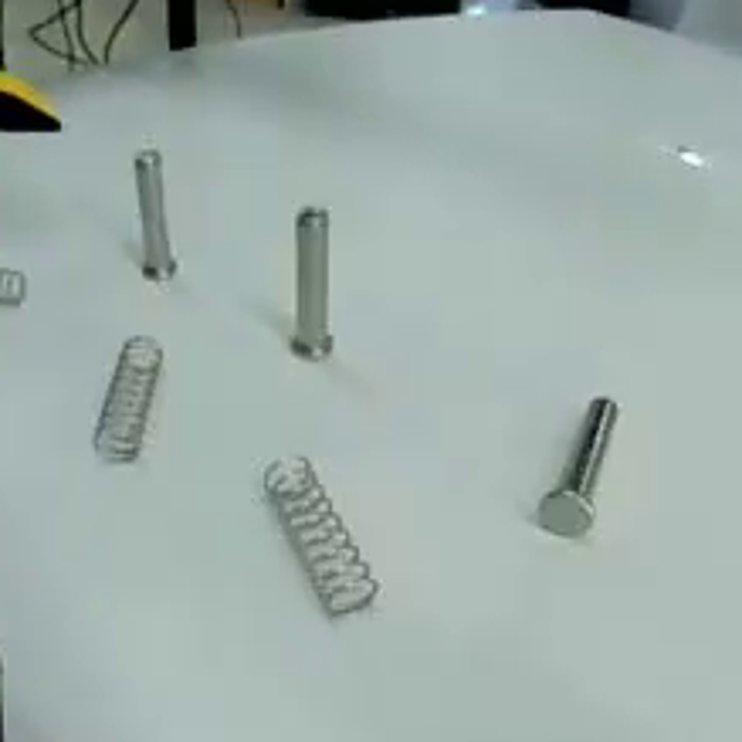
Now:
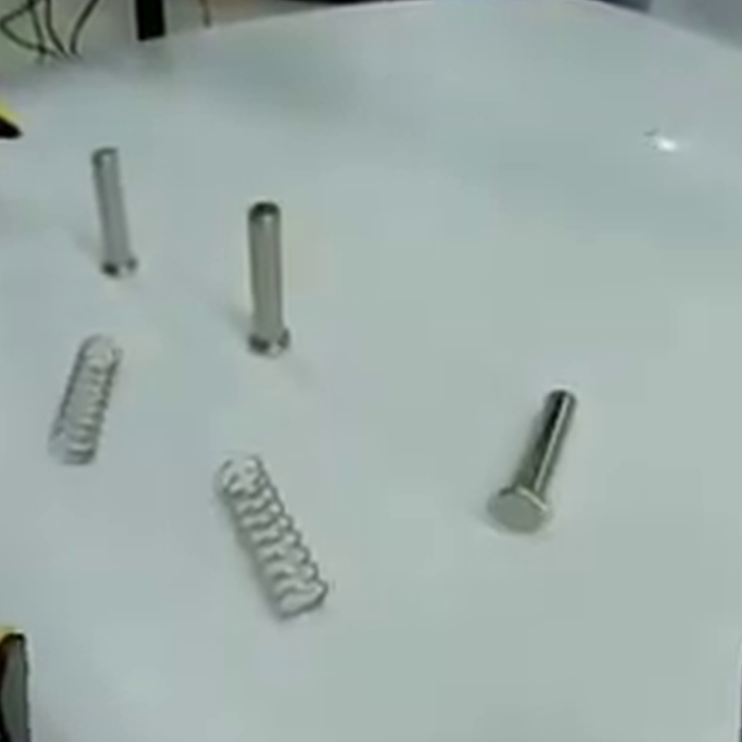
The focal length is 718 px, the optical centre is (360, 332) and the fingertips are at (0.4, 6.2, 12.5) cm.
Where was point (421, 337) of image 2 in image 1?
[463, 343]
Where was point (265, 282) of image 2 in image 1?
[310, 288]
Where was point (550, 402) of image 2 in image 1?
[593, 409]
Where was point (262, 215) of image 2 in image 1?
[310, 219]
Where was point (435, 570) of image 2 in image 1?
[481, 574]
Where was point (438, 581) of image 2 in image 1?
[484, 584]
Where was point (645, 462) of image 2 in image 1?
[684, 468]
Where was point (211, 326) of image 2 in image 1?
[254, 330]
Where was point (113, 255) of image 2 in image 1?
[154, 258]
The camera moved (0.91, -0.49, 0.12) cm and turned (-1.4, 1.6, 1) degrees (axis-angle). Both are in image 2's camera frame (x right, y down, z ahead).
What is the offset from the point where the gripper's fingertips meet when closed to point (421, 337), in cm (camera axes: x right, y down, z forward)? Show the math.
Same point in image 1: (463, 343)
Lens distortion: small
Corrected for the turn = (463, 343) rotated by (1.4, -1.6, -1) degrees = (443, 324)
Parallax in x = 443 − 421 = 22 px
Pixels from centre = 443 − 360 = 83 px
Depth = (focal length × move right − pixels from centre × move ahead) / parallax = (718 × 0.91 − 83 × 0.12) / 22 = (653.38 − 9.96) / 22 = 643.42 / 22 = 29.2 cm
Right of the camera = (x − centre x) × depth / focal length = (421 − 360) × 29.2 / 718 = 2.5 cm
Down from the camera = (y − centre y) × depth / focal length = (337 − 332) × 29.2 / 718 = 0.2 cm
Offset = (right, down, depth) − fingertips = (2.5, 0.2, 29.2) − (0.4, 6.2, 12.5) = (2.1, -6.0, 16.7) cm
Between the fingers? no
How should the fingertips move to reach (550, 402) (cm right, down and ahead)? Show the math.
Same point in image 1: (593, 409)
Lens distortion: too large to triangulate
Depth by eye ≈ 24.7 cm
Right of the camera ≈ 6.7 cm
Down from the camera ≈ 2.5 cm
Offset = (right, down, depth) − fingertips = (6.7, 2.5, 24.7) − (0.4, 6.2, 12.5) = (6.3, -3.7, 12.2) cm
Between the fingers? no
